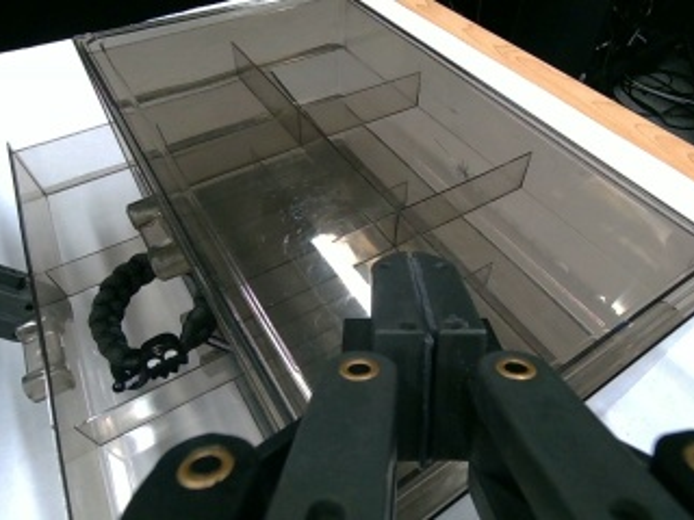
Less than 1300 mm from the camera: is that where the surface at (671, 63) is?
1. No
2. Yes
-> 1
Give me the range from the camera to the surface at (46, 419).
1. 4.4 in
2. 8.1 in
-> 2
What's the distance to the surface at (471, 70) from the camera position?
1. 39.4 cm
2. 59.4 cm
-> 1
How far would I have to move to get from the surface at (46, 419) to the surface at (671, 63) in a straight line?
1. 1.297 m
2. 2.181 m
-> 2
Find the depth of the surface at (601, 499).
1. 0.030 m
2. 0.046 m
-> 2
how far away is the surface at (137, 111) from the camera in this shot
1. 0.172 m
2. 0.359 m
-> 1
